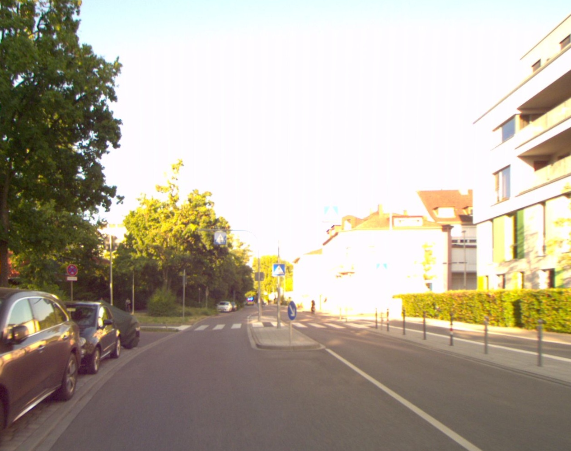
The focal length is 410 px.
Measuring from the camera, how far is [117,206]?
48.0 feet

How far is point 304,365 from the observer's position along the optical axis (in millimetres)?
9877

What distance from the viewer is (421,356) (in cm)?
1281

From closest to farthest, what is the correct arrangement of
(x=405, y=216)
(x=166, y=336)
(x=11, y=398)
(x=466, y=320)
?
1. (x=11, y=398)
2. (x=166, y=336)
3. (x=466, y=320)
4. (x=405, y=216)

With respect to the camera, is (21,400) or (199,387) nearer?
(21,400)

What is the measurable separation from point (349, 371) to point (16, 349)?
736cm

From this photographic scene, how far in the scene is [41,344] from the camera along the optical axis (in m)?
4.66

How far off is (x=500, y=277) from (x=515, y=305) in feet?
30.3

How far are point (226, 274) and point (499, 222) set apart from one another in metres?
37.3

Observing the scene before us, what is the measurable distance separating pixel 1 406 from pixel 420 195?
59.3 meters

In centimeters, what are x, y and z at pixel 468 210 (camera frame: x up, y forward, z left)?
(127, 5565, -2126)

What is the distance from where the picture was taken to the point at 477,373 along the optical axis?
10.1 m

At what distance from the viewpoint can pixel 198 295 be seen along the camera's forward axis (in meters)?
48.5

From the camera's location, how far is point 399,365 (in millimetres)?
10678

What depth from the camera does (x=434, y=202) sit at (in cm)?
5774

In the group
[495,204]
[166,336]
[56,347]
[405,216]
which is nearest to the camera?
[56,347]

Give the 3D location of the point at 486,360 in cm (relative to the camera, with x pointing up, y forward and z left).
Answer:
(-365, 1157, -521)

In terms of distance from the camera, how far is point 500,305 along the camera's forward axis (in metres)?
21.4

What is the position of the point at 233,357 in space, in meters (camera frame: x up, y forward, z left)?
(-3.79, 11.37, 1.55)

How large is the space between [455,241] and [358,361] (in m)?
46.0

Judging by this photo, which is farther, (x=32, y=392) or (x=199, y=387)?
(x=199, y=387)

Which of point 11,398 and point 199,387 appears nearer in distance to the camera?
point 11,398

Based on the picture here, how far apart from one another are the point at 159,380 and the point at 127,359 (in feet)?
10.7
